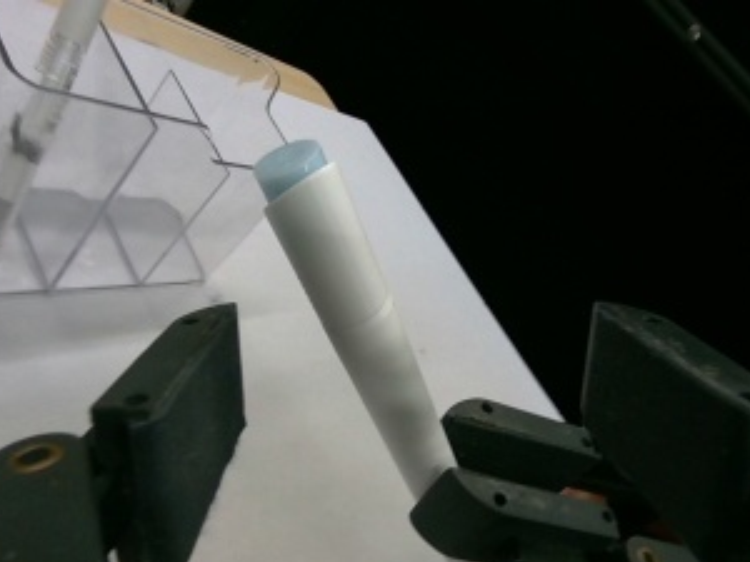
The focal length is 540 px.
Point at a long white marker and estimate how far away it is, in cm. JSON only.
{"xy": [311, 216], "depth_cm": 7.7}
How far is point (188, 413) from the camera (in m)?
0.074
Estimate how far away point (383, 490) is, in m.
0.293
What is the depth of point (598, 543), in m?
0.114
